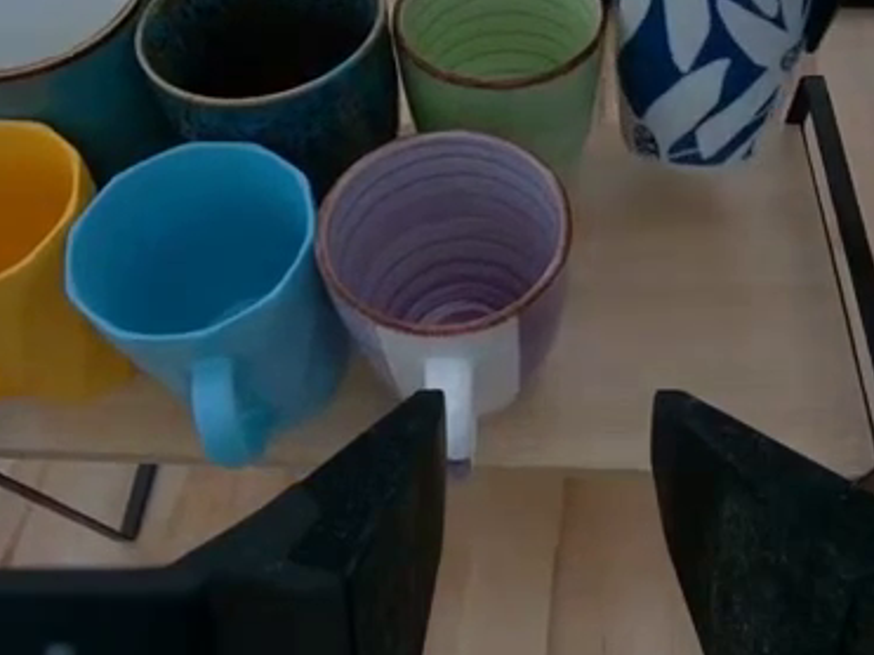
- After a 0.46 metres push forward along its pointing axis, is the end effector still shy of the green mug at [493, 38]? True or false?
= false
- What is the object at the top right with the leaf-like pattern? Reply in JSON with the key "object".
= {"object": "blue and white patterned cup"}
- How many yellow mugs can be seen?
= Just one
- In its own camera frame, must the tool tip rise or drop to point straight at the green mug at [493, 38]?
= up
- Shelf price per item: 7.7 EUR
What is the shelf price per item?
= The shelf price is 7.7 EUR per item.
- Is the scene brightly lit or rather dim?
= The scene is rather dim, with soft, muted light.
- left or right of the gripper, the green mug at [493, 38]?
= left
